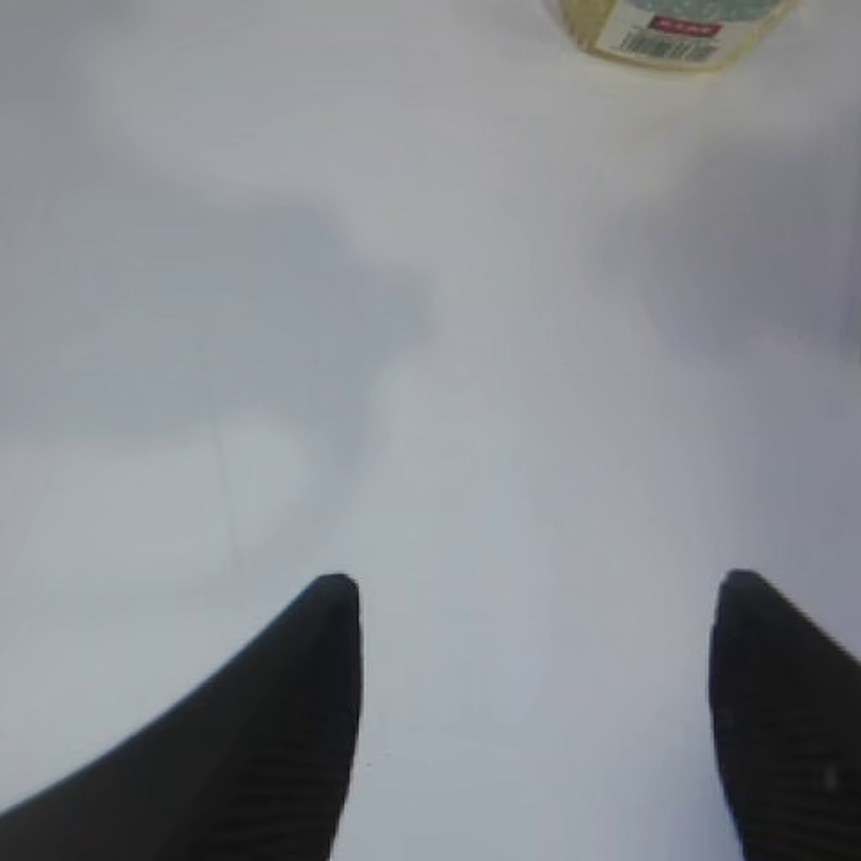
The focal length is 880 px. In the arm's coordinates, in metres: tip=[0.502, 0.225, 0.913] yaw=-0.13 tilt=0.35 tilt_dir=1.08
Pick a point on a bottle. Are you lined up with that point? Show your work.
Bottle: at (660, 34)
Going straight down, the gripper lands at: (467, 487)
Error right in the picture ~ 0.047 m
Error up in the picture ~ 0.124 m
Picture right, in the arm's axes = (cos(yaw), sin(yaw)) = (cos(-0.13), sin(-0.13)) = (0.992, -0.130)
Picture up, in the arm's axes = (-sin(yaw), cos(yaw)) = (0.130, 0.992)
Move = error right * picture right + error up * picture up = 0.047 * (0.992, -0.130) + 0.124 * (0.130, 0.992) = (0.063, 0.117) m
New position = tip + move = (0.502, 0.225) + (0.063, 0.117) = (0.565, 0.342) m
Distance to move = sqrt(0.063**2 + 0.117**2) = 0.133 m
Lined up (within 0.02 m)? 0.133 >= 0.02, so no
